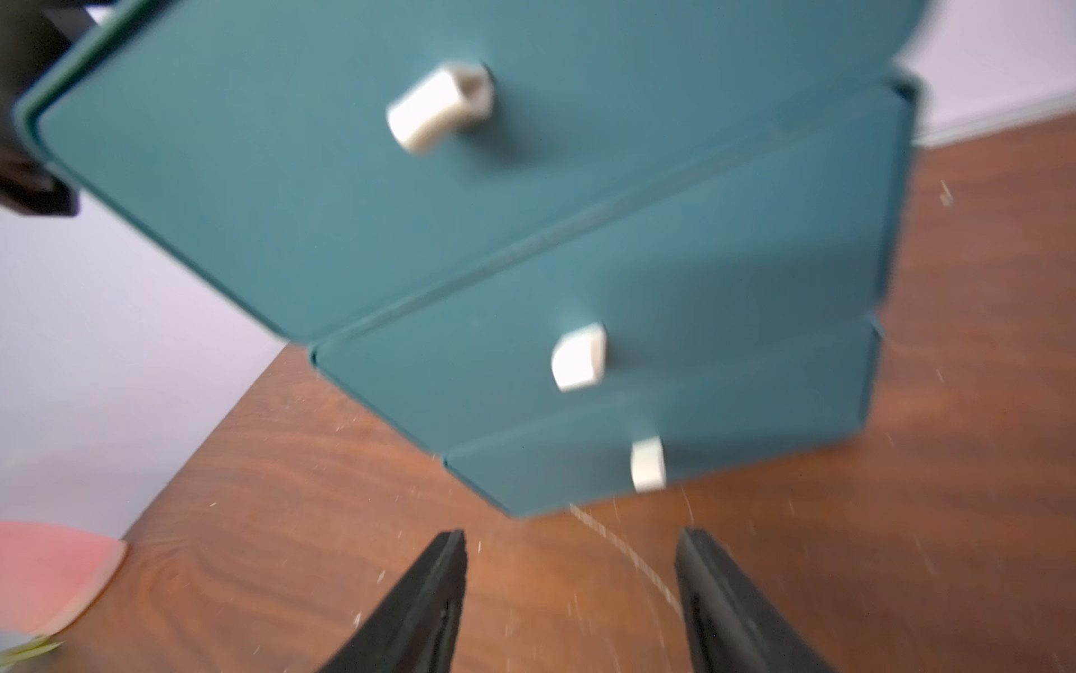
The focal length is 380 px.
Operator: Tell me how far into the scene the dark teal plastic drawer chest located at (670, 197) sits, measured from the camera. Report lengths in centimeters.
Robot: 10.1 centimetres.
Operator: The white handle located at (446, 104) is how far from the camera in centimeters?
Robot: 7.5 centimetres.
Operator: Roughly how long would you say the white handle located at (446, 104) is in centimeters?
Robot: 2.5 centimetres.
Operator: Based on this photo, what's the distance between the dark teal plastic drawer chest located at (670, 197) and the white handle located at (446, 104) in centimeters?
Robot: 6.0 centimetres.
